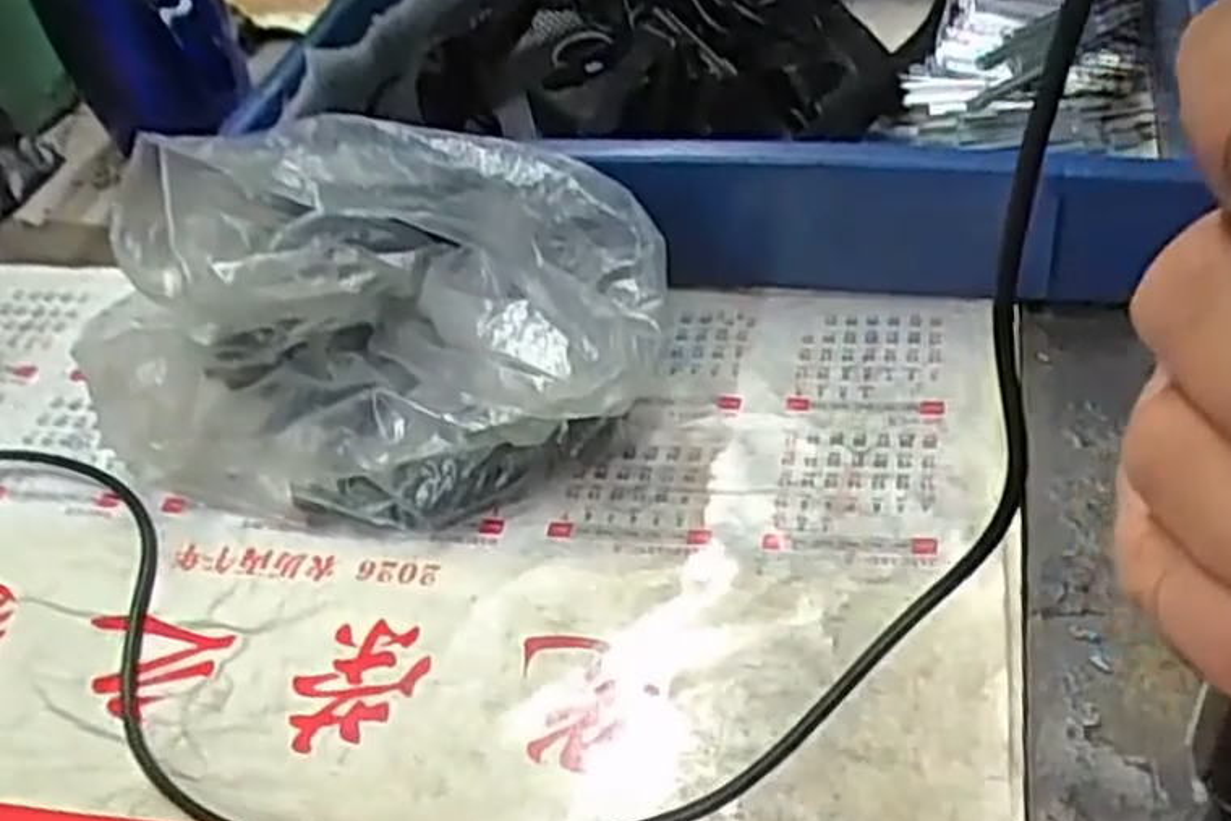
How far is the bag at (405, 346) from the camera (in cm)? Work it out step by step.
Edges: (74, 346), (665, 342)
Real span ≈ 23.5 cm
Apparent span = √((665 − 74)² + (346 − 342)²) = 591 px
Focal length ≈ 1160 px
Depth = focal length × real span ÷ apparent span = 1160 × 23.5 ÷ 591 = 46.1 cm
